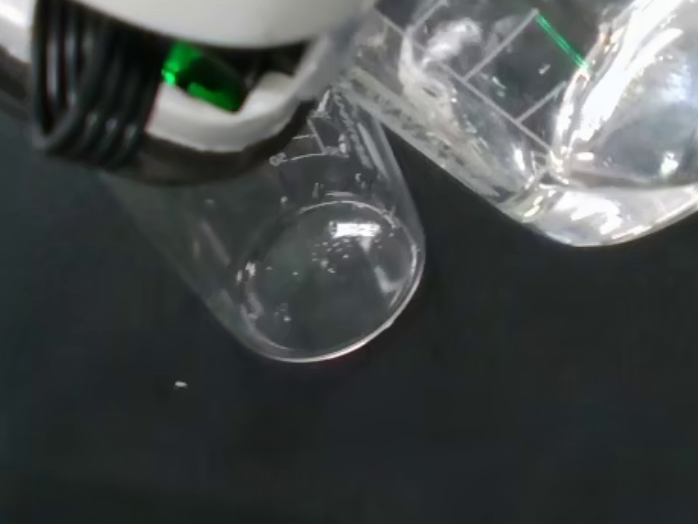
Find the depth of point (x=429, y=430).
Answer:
approx. 0.238 m
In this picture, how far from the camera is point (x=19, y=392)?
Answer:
approx. 0.286 m
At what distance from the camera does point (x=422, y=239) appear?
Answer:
approx. 0.271 m
